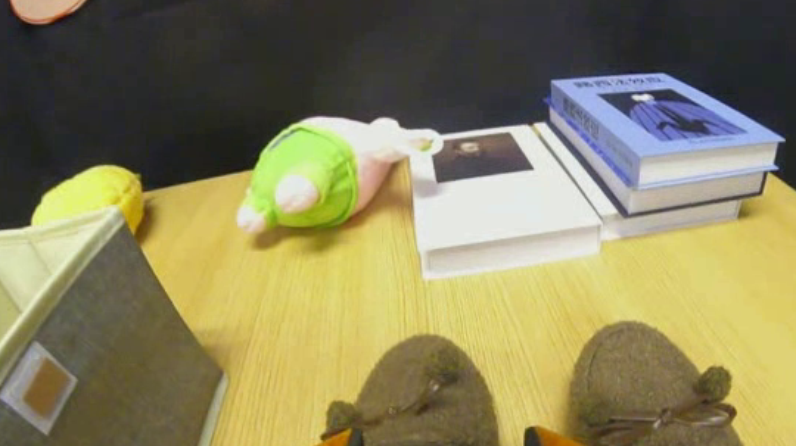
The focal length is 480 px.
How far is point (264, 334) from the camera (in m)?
0.359
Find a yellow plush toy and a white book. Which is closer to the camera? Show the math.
Yellow plush toy: pixel (108, 184), depth ≈ 49.0 cm
White book: pixel (500, 211), depth ≈ 42.0 cm
Depths: 42.0 < 49.0
Answer: white book
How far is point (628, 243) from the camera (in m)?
0.416
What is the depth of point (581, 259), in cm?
40.4
